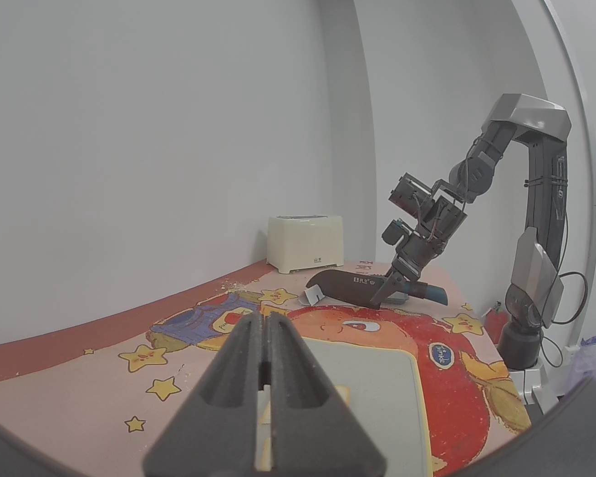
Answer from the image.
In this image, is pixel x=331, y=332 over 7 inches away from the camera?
Yes
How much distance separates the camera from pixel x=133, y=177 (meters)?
0.357 meters
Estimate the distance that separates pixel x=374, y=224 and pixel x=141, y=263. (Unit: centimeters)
139.6 centimeters
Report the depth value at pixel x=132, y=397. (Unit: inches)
7.7 inches
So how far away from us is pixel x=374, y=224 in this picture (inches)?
60.4 inches
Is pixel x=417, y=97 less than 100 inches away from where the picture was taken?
Yes
